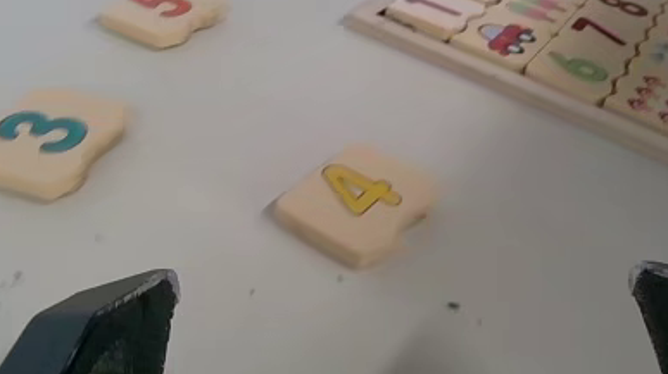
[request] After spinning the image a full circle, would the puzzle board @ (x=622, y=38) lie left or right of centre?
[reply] right
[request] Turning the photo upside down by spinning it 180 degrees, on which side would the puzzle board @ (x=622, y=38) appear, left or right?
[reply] left
